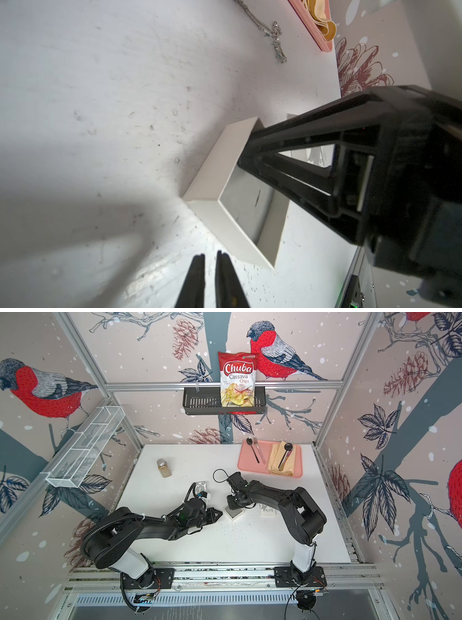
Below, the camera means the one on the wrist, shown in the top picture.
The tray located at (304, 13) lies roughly 15 in from the fingertips.
